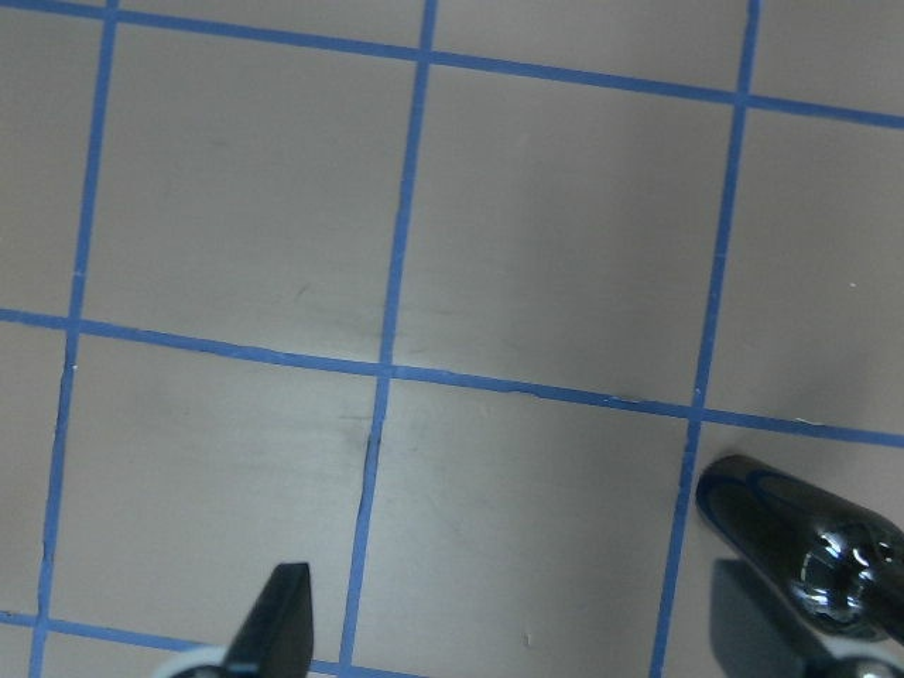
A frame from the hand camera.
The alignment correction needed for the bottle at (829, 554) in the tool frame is 0.18 m right and 0.07 m down.
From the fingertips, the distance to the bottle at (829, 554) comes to 0.27 m.
